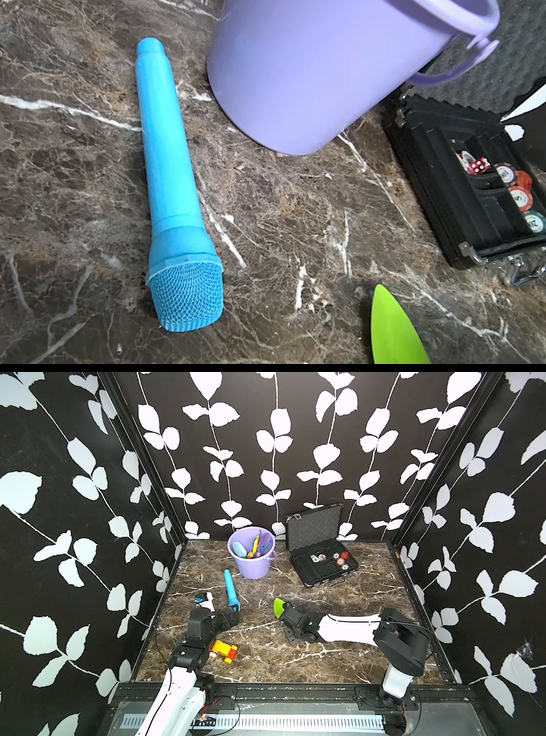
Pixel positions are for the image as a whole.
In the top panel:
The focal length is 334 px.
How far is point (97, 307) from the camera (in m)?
0.207
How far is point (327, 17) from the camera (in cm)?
21.0
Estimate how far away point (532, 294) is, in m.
0.461
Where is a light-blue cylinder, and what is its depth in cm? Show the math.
Location: (170, 174)
Edge pixels: (175, 84), (187, 331)
Size in pixels = √((187 - 175)² + (331 - 84)²) = 247 px
Physical size ≈ 18.5 cm
Depth = focal length · physical size / size in pixels = 334 · 18.5 / 247 = 25.0 cm
